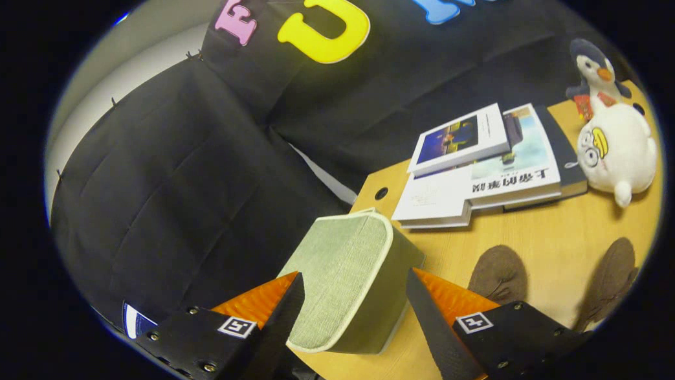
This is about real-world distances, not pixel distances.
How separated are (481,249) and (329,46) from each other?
2.476ft

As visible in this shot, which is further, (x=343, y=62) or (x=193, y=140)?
(x=193, y=140)

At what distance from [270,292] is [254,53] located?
1028 mm

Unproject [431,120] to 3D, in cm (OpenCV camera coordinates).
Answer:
(28.6, -25.0, 57.9)

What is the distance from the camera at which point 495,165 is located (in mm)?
288

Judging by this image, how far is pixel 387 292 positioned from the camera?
0.928 feet

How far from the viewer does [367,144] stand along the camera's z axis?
0.810m

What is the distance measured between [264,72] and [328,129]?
433 mm

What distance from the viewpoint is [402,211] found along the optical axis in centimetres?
41.7

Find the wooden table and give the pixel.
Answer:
[549,239]

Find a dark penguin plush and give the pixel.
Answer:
(591, 78)

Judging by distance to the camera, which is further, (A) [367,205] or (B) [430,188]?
(A) [367,205]

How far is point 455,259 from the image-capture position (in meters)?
0.311

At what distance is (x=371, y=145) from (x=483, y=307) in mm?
779

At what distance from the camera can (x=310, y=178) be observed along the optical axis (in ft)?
3.623

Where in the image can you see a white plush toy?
[617, 153]

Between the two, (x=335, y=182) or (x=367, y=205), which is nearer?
(x=367, y=205)

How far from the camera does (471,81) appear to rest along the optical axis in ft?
1.345

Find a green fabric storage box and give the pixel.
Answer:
(348, 278)

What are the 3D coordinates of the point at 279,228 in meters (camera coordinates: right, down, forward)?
(-0.276, 0.204, 0.960)

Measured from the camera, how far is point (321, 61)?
606 millimetres
